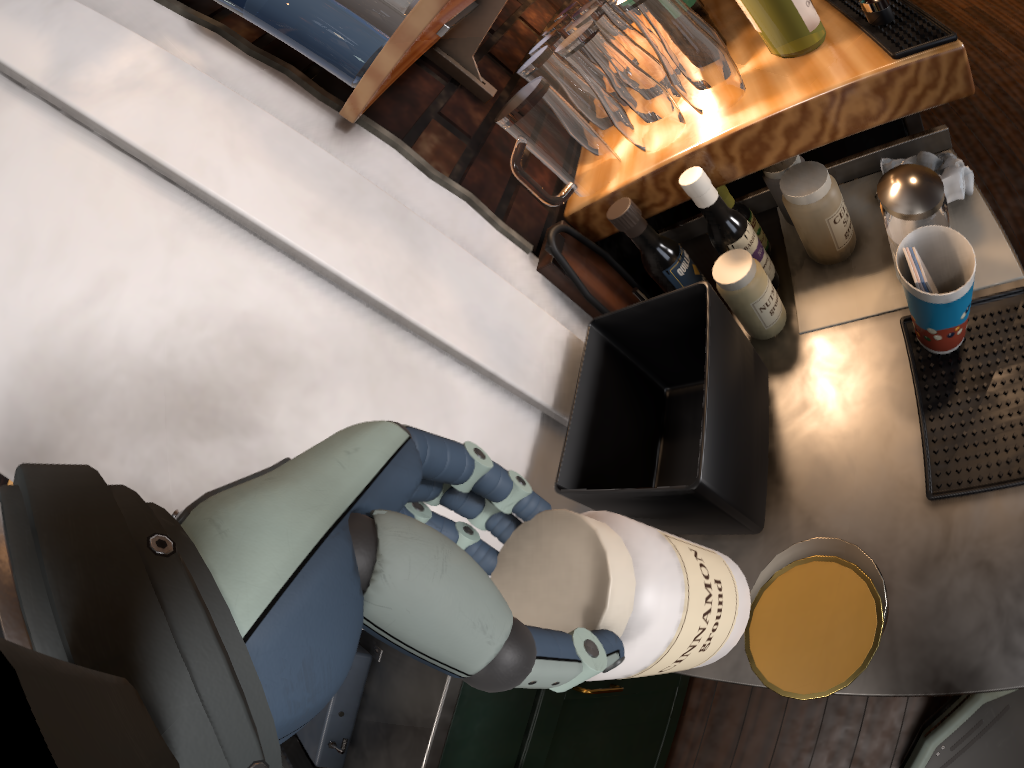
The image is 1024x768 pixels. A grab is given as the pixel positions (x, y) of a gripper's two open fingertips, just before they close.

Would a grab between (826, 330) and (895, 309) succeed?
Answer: No

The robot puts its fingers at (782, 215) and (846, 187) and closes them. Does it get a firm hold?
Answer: Yes

